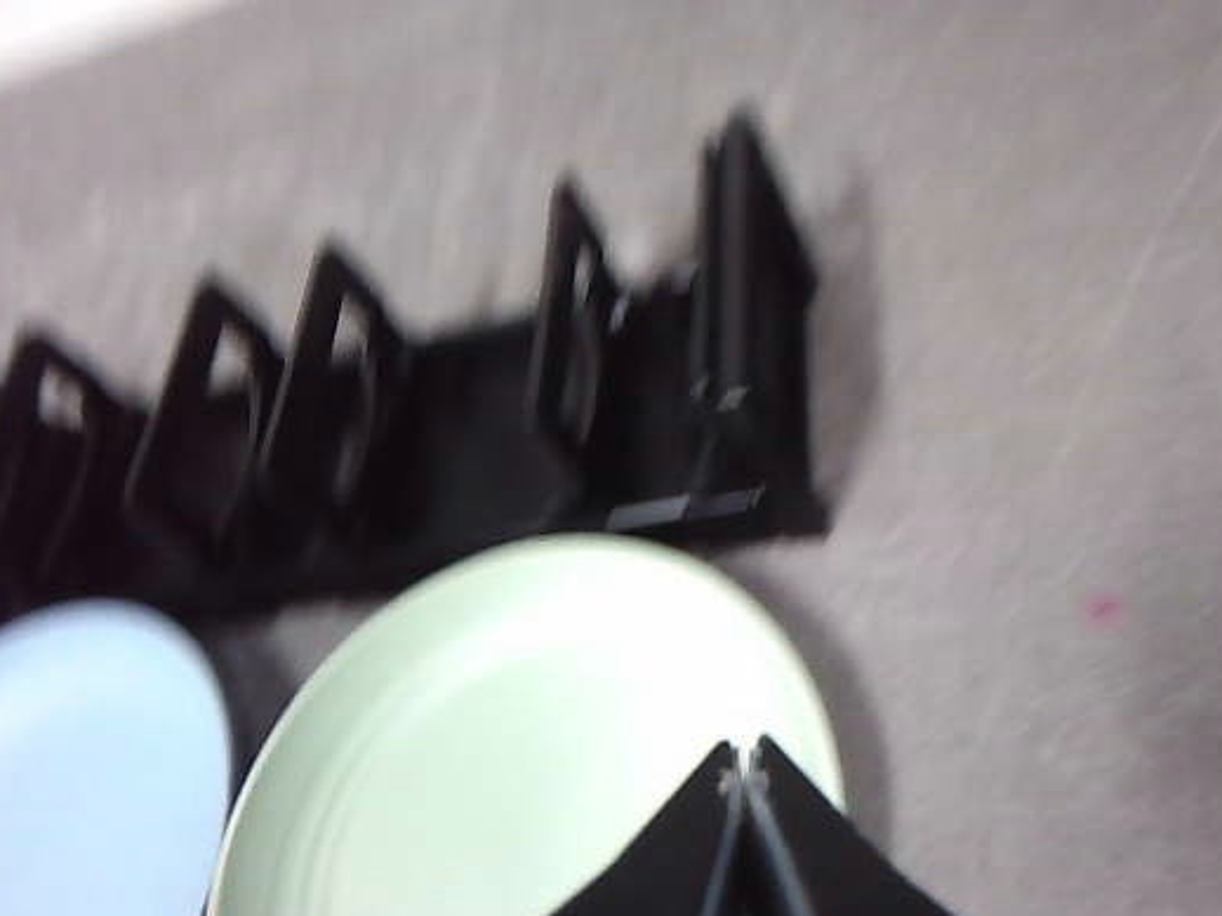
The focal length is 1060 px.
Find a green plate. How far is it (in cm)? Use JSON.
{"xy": [519, 754], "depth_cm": 34.8}
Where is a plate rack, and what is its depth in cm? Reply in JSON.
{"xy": [726, 307], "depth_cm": 30.2}
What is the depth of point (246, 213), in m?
0.55
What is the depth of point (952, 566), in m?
0.33
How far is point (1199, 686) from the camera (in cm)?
28.5
